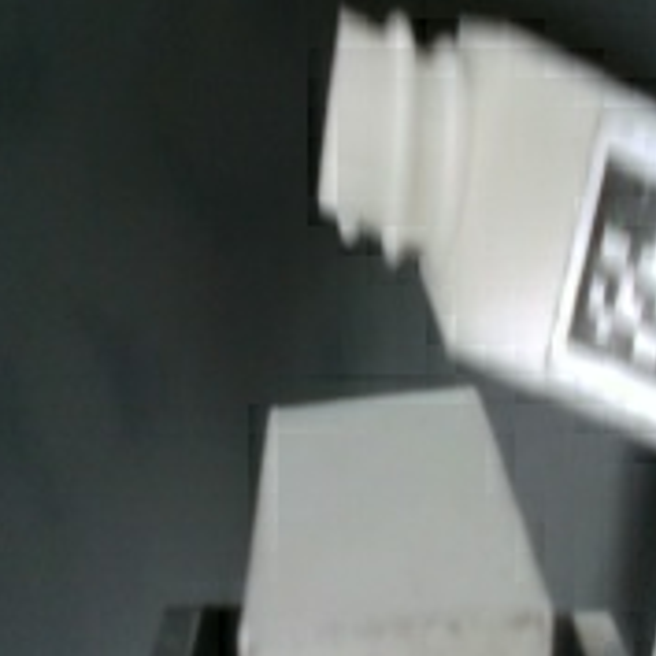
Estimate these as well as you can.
Q: Give the depth of the spot at (261, 239) relative to the camera. Measure in centimetres. Return JSON.
A: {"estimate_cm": 13.6}
Q: What depth does the camera see the spot at (157, 524) at? Measure in centimetres. Return JSON.
A: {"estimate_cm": 14.8}
Q: What's the range from the camera to the spot at (116, 531)? Measure in centimetres. Return JSON.
A: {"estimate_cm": 14.8}
Q: Work out how far the spot at (120, 42) is from the spot at (5, 405). Measure in centimetres. Return JSON.
A: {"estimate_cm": 5.7}
Q: Give an estimate of the distance between the spot at (116, 531) and the spot at (124, 153). Measure in centimetres. Return JSON.
A: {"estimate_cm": 5.3}
Q: What's the z-distance of the spot at (5, 405) from the camera? Measure in centimetres. Return JSON.
A: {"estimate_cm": 14.2}
